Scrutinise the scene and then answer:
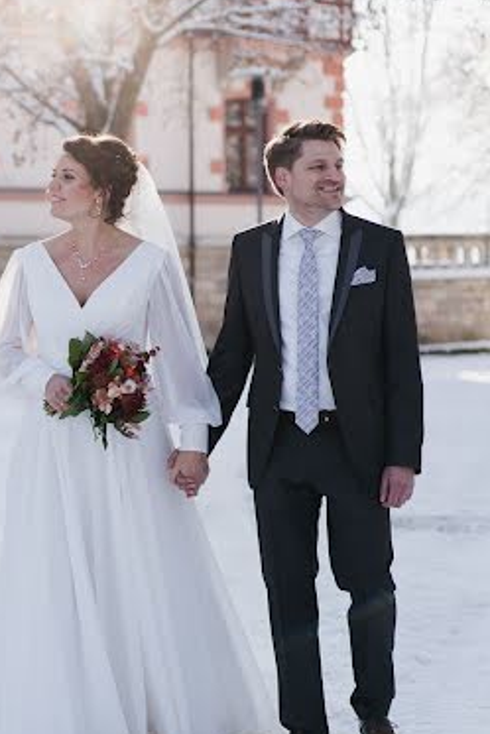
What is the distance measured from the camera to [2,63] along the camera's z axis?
45.4 feet

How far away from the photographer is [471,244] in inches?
1256

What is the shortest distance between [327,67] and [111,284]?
24.2 metres

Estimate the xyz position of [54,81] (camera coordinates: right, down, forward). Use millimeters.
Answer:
(-2266, -3388, 17736)

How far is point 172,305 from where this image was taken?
5023 mm

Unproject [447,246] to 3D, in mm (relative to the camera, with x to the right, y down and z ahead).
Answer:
(4295, -2545, 31943)

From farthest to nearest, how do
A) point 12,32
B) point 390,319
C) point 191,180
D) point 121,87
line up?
point 191,180 → point 12,32 → point 121,87 → point 390,319

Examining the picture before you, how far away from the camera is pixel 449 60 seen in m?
38.2

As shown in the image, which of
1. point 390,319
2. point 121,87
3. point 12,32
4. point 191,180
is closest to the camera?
point 390,319

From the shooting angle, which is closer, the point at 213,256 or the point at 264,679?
the point at 264,679

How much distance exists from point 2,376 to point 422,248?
2734cm

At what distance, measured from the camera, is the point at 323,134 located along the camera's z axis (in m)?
4.64

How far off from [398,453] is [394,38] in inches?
1339

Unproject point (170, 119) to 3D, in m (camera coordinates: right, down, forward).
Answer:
(-1.33, -4.41, 26.61)

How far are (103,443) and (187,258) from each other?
22.2 metres

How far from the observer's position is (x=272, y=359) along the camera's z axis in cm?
467

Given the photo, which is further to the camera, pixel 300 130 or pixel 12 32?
pixel 12 32

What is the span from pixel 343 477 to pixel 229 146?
23.3 m

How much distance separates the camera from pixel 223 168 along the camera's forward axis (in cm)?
2726

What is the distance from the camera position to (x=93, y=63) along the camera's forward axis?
1416 cm

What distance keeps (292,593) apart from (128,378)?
2.84ft

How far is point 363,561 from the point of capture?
472 centimetres

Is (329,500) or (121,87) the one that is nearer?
(329,500)
